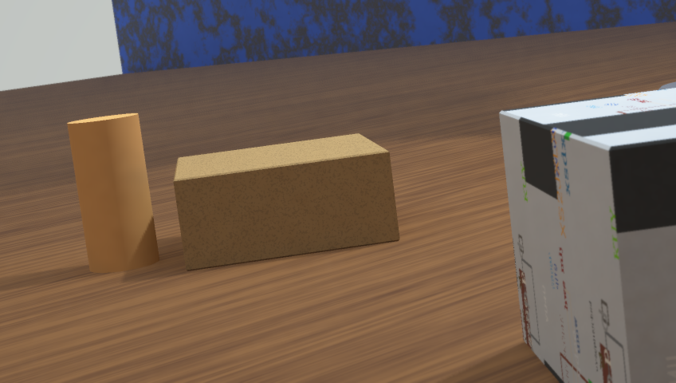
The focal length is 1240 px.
In the real scene, the box at (x=284, y=200) and the cylinder at (x=113, y=192) are separated by 3.5 inches, point to point.
Between the surface at (x=147, y=98) and the surface at (x=498, y=234), the distance is 84.3 inches.
In this image, the depth of the box at (x=284, y=200) is roughly 24.1 inches.
In camera coordinates, the cylinder at (x=113, y=192) has a depth of 24.8 inches.
The distance between the camera and the surface at (x=147, y=98) comes out to 105.3 inches.
The surface at (x=277, y=35) lies at roughly 185.4 inches from the camera.
Taking depth into account, the surface at (x=95, y=237) and the surface at (x=351, y=207) are 5.3 inches apart.
Out of the surface at (x=95, y=237) and the surface at (x=626, y=144), the one further from the camera is the surface at (x=95, y=237).
